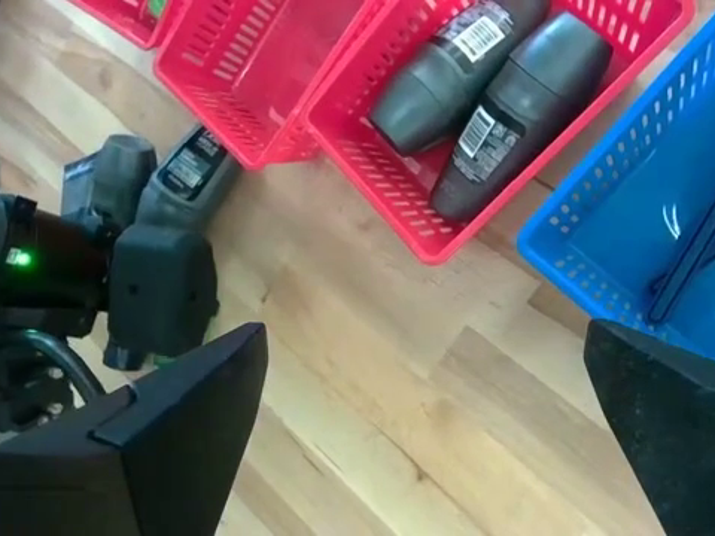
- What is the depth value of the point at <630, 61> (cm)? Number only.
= 23.3
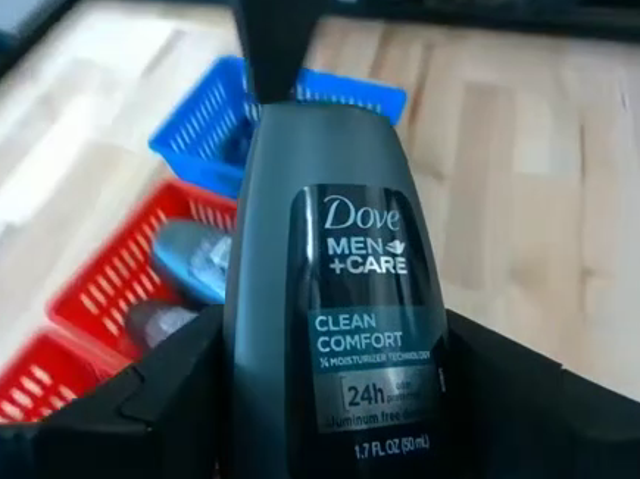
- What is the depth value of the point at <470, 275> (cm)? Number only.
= 37.5
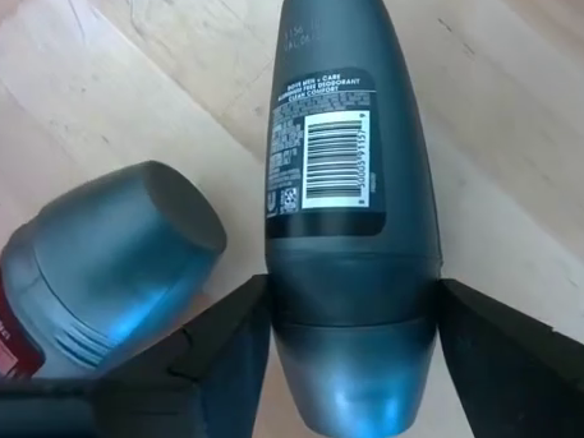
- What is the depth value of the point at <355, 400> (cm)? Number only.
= 9.4
